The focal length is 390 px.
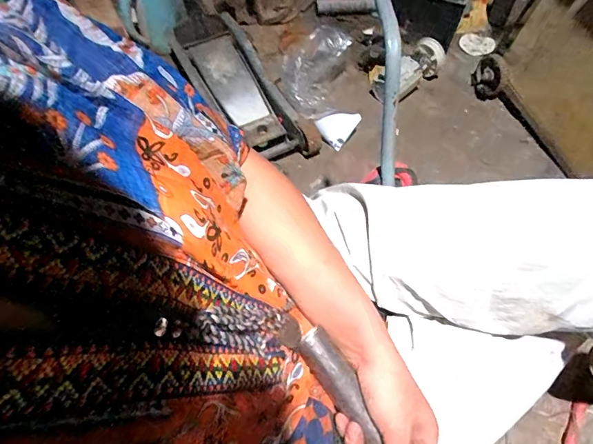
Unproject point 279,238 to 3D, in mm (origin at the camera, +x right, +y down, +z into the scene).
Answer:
(-16, 16, 374)

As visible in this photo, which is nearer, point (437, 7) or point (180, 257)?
point (180, 257)

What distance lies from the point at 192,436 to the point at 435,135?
116.9 cm

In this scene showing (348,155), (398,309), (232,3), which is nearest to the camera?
(398,309)

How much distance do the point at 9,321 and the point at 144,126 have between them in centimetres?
14.1

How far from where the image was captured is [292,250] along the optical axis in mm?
371

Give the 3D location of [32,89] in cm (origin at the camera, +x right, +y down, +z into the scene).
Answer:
(-13.4, -6.7, 19.8)

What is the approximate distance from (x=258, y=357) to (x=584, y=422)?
2.688 ft

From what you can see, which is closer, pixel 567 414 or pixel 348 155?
pixel 567 414

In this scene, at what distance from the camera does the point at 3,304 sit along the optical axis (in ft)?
0.515

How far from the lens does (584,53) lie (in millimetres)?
961

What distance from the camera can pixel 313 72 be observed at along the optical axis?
1164 millimetres

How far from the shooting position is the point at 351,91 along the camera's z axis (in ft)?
4.109

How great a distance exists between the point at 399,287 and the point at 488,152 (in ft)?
3.038

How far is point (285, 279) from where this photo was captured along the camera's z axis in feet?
1.181

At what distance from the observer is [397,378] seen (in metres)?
0.319

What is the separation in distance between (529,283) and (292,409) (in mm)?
226

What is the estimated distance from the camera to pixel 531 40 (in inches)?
41.41

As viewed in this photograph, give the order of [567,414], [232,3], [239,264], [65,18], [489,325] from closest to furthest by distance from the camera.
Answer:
[65,18]
[239,264]
[489,325]
[567,414]
[232,3]

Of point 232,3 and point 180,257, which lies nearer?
point 180,257

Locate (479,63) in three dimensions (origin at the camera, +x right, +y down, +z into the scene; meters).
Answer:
(0.582, -0.503, 1.238)

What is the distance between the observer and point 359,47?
1.334 meters

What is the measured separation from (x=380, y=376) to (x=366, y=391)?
18mm
